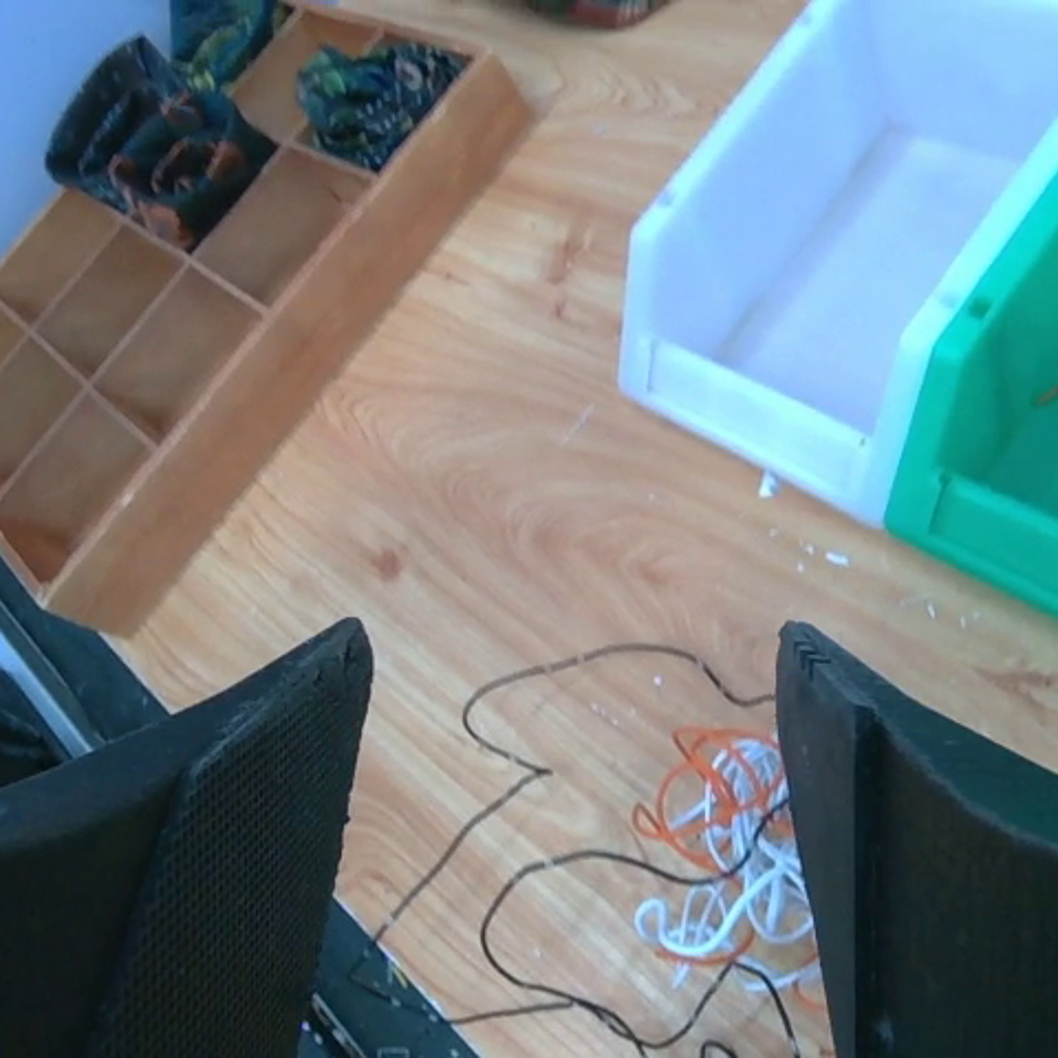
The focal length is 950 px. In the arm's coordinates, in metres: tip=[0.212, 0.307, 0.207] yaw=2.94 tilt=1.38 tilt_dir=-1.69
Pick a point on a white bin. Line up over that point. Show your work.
White bin: at (832, 219)
Where the gripper would land: (821, 848)
Offset right in the image: about 0.033 m
Offset up in the image: about 0.252 m
Image right, in the arm's axes = (cos(yaw), sin(yaw)) = (cos(2.94), sin(2.94)) = (-0.980, 0.200)
Image up, in the arm's axes = (-sin(yaw), cos(yaw)) = (-0.200, -0.980)
Move = offset right * image right + offset up * image up = 0.033 * (-0.980, 0.200) + 0.252 * (-0.200, -0.980) = (-0.083, -0.240) m
Target = tip + move = (0.212, 0.307) + (-0.083, -0.240) = (0.129, 0.067) m
Length of the move = sqrt((-0.083)^2 + (-0.240)^2) = 0.254 m
Already lined up (within 0.02 m)? 0.254 >= 0.02, so no
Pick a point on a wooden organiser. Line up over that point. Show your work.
Wooden organiser: at (111, 386)
Where the gripper would land: (821, 848)
Offset right in the image: about -0.338 m
Offset up in the image: about 0.244 m
Image right, in the arm's axes = (cos(yaw), sin(yaw)) = (cos(2.94), sin(2.94)) = (-0.980, 0.200)
Image up, in the arm's axes = (-sin(yaw), cos(yaw)) = (-0.200, -0.980)
Move = offset right * image right + offset up * image up = -0.338 * (-0.980, 0.200) + 0.244 * (-0.200, -0.980) = (0.282, -0.307) m
Target = tip + move = (0.212, 0.307) + (0.282, -0.307) = (0.494, 0.000) m
Length of the move = sqrt(0.282^2 + (-0.307)^2) = 0.417 m
Already lined up (within 0.02 m)? 0.417 >= 0.02, so no
